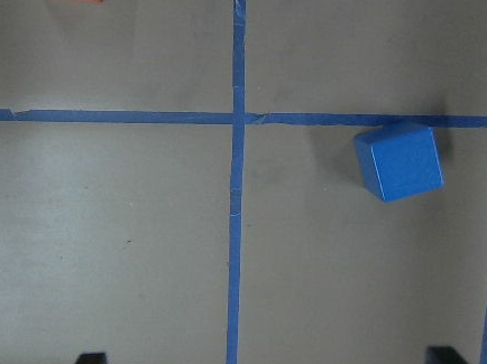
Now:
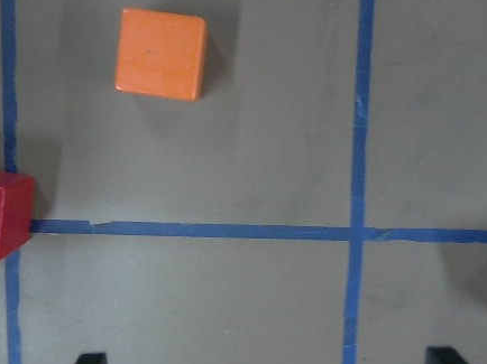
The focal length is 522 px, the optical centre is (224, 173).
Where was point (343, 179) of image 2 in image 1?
[226, 71]
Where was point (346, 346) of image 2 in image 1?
[233, 215]
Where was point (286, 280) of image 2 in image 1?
[181, 159]
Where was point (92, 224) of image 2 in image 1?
[13, 112]
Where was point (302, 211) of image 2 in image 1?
[192, 99]
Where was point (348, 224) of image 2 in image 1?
[231, 110]
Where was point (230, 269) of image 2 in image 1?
[133, 150]
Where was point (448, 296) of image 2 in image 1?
[317, 171]
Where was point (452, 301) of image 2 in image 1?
[321, 176]
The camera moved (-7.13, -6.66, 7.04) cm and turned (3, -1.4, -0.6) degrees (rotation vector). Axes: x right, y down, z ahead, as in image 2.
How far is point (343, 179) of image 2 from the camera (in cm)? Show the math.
Match in image 1: (226, 71)
Lens distortion: small
Without the rotation = (226, 71) rotated by (-3, 1.4, 0.6) degrees = (240, 99)
Disparity in x = 240 - 343 = -103 px
Pixels from centre = 240 - 224 = 16 px
Depth = (focal length · move right - pixels from centre · move ahead) / disparity = (522 · (-7.13) - 16 · 7.04) / (-103) = (-3721.86 - 112.64) / (-103) = -3834.5 / (-103) = 37.2 cm
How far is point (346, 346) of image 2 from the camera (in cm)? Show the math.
Match in image 1: (233, 215)
Lens distortion: small
Without the rotation = (233, 215) rotated by (-3, 1.4, 0.6) degrees = (245, 243)
Disparity in y = 243 - 346 = -103 px
Pixels from centre = 243 - 173 = 70 px
Depth = (focal length · move down - pixels from centre · move ahead) / disparity = (522 · (-6.66) - 70 · 7.04) / (-103) = (-3476.52 - 492.8) / (-103) = -3969.32 / (-103) = 38.5 cm
